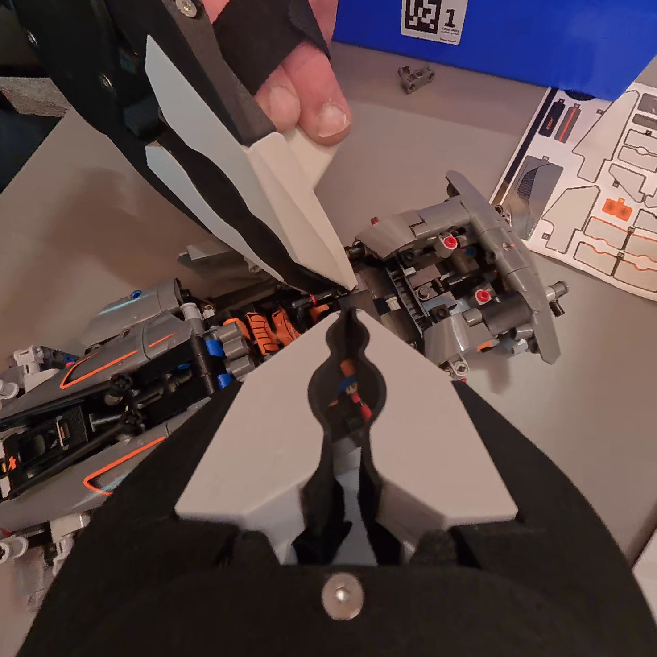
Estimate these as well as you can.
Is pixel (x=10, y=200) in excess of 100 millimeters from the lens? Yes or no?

yes

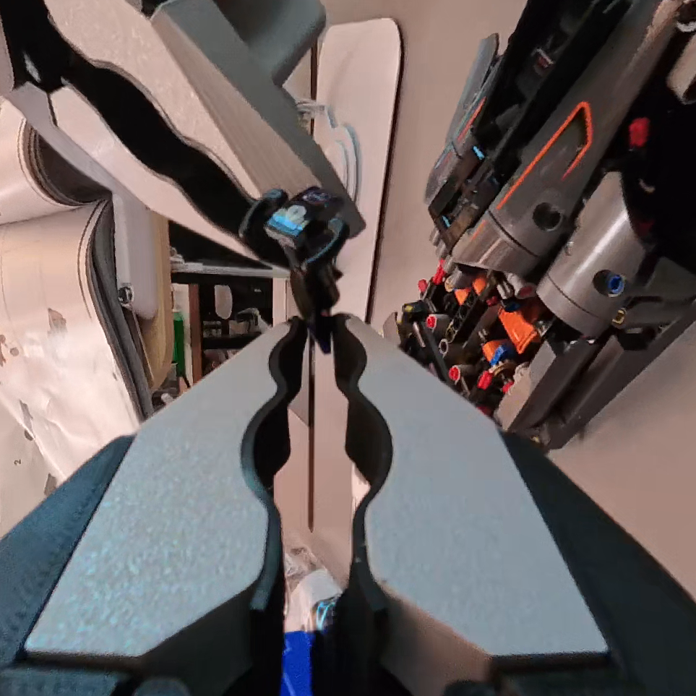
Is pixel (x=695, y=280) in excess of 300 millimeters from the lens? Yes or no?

no

